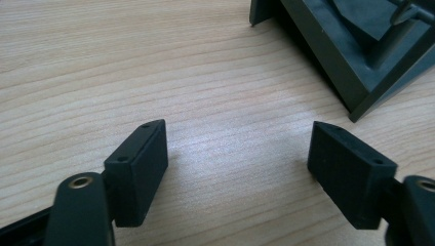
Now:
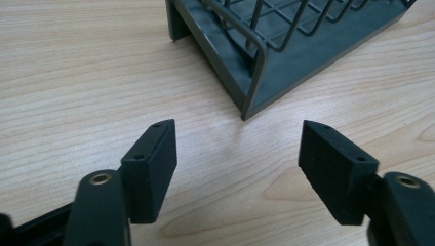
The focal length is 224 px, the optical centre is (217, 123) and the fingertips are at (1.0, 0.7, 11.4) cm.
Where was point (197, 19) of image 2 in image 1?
out of view
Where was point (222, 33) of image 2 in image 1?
[327, 8]
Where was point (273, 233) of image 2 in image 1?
out of view
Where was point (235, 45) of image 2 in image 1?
[346, 24]
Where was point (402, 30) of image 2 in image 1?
out of view
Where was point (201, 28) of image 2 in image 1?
[306, 2]
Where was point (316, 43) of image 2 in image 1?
out of view
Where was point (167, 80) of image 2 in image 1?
[251, 70]
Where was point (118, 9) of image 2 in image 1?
out of view
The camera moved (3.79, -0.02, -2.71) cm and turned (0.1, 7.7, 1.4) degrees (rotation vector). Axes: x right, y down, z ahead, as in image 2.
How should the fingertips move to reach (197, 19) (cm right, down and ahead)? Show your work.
In image 1: out of view, so can't triangulate
Estimated depth ≈ 14.3 cm
Right of the camera = (x − centre x) × depth / focal length = (197 − 217) × 14.3 / 224 = -1.3 cm
Down from the camera = (y − centre y) × depth / focal length = (19 − 123) × 14.3 / 224 = -6.6 cm
Offset = (right, down, depth) − fingertips = (-1.3, -6.6, 14.3) − (1.0, 0.7, 11.4) = (-2.3, -7.3, 2.9) cm
Between the fingers? no
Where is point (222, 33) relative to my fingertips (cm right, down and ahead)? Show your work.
In image 1: (327, 8)
Lens distortion: small
Without the rotation = (327, 8) rotated by (-0.1, -7.7, -1.4) degrees = (289, 12)
Disparity in x = 289 − 222 = 67 px
Pixels from centre = 289 − 217 = 72 px
Depth = (focal length × move right − pixels from centre × move ahead) / disparity = (224 × 3.79 − 72 × (-2.71)) / 67 = (848.96 − (-195.12)) / 67 = 1044.08 / 67 = 15.6 cm
Right of the camera = (x − centre x) × depth / focal length = (222 − 217) × 15.6 / 224 = 0.3 cm
Down from the camera = (y − centre y) × depth / focal length = (33 − 123) × 15.6 / 224 = -6.3 cm
Offset = (right, down, depth) − fingertips = (0.3, -6.3, 15.6) − (1.0, 0.7, 11.4) = (-0.7, -7.0, 4.2) cm
Between the fingers? no
